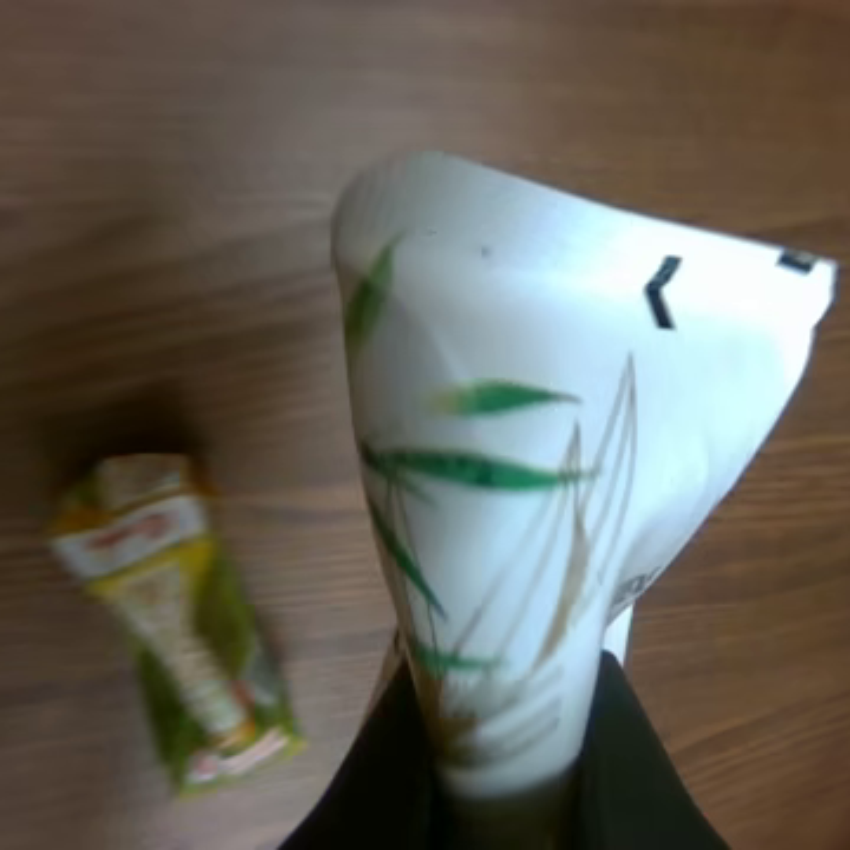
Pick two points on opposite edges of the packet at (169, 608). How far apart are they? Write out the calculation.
True span ≈ 13.5 cm
Opposite edges: (105, 462), (244, 775)
Span in the image = √((244 - 105)² + (775 - 462)²) = 342 px
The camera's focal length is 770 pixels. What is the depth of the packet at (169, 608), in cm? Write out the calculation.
Depth = focal length × true span / span in the image = 770 × 13.5 / 342 = 30.4 cm
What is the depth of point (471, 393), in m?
0.071
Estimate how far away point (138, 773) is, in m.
0.341
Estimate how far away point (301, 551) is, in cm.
34.7
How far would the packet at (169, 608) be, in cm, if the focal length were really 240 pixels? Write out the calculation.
Depth = focal length × true span / span in the image = 240 × 13.5 / 342 = 9.5 cm
